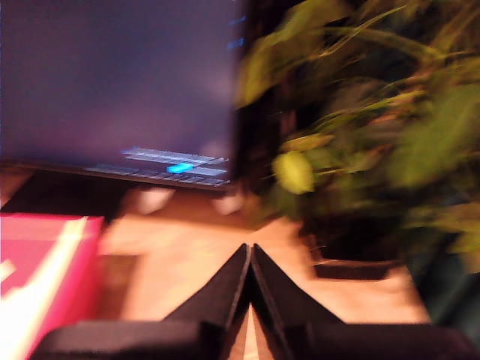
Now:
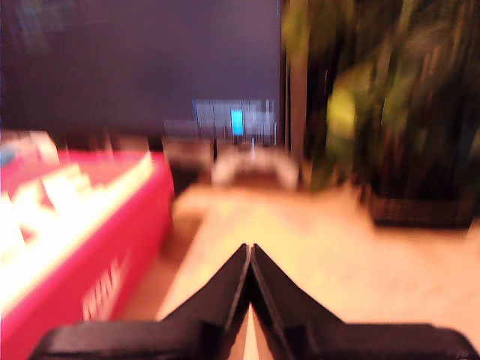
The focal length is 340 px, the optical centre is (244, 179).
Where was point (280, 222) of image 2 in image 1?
hidden
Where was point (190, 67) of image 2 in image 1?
[122, 114]
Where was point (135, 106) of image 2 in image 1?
[49, 146]
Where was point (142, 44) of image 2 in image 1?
[57, 81]
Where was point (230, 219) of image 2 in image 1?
[169, 267]
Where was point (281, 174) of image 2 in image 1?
[219, 202]
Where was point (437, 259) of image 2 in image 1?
[365, 311]
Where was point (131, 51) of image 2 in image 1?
[41, 87]
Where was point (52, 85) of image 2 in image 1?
out of view
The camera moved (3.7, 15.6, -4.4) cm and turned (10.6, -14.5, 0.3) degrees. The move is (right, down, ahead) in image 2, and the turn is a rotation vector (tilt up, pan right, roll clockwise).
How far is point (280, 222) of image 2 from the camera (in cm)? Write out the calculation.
Match in image 1: hidden, so can't triangulate
Estimated depth ≈ 49.4 cm
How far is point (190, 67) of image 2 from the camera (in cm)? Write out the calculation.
Match in image 1: (122, 114)
Lens distortion: small
Corrected for the turn = (122, 114) rotated by (-10.6, 14.5, -0.3) degrees = (214, 180)
Disparity in y = 180 - 67 = 113 px
Pixels from centre = 180 - 179 = 1 px
Depth = (focal length * move down - pixels from centre * move ahead) / disparity = (340 * 15.6 - 1 * (-4.4)) / 113 = (5304 - (-4.4)) / 113 = 5308.4 / 113 = 47.0 cm
